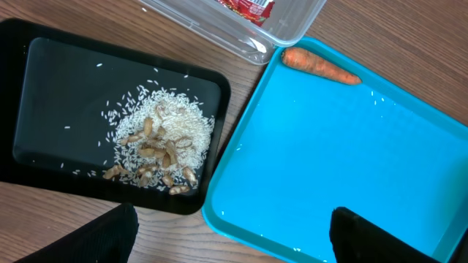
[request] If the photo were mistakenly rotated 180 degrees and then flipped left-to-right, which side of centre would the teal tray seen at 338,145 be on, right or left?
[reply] right
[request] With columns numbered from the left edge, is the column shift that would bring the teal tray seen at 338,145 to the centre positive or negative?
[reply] negative
